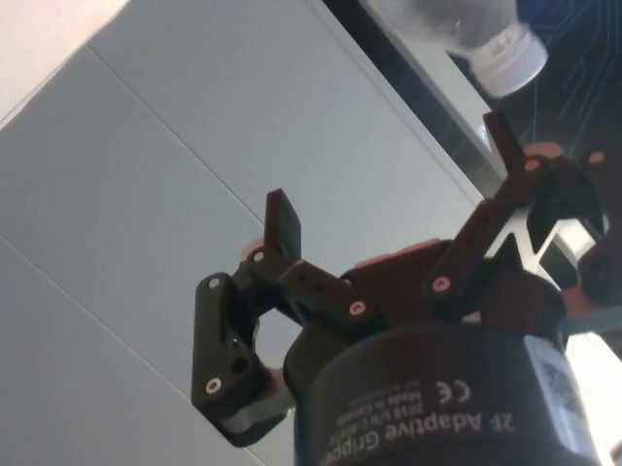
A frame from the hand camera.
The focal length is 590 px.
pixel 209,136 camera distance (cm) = 128.2
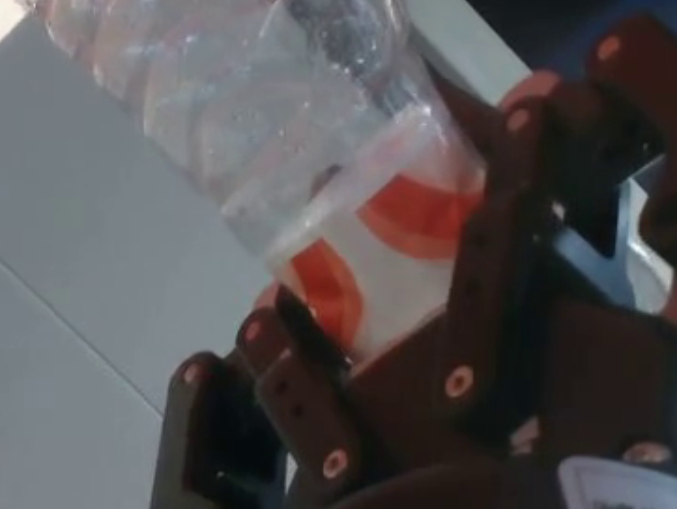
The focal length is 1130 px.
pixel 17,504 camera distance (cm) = 127.0
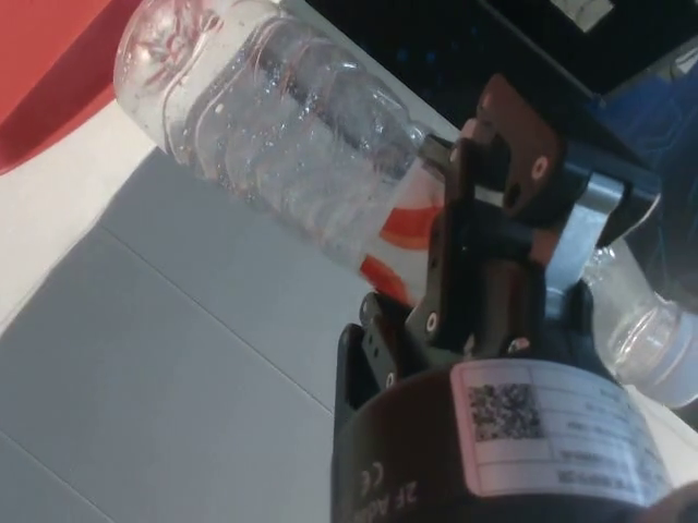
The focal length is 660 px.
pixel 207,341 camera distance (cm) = 126.5
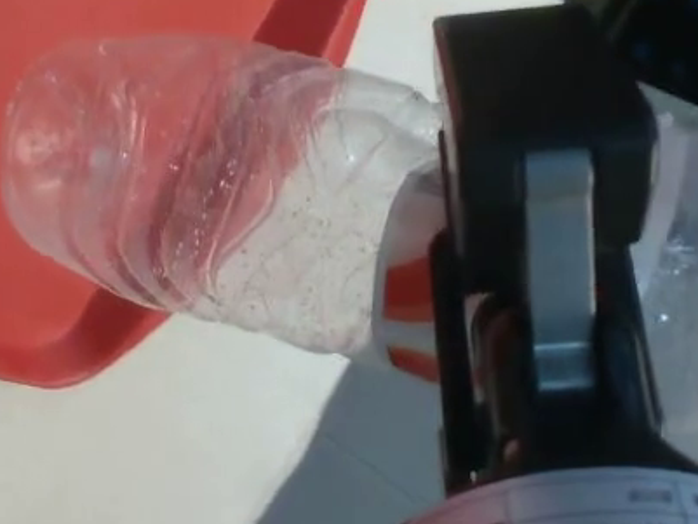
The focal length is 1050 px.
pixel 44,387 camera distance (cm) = 43.0
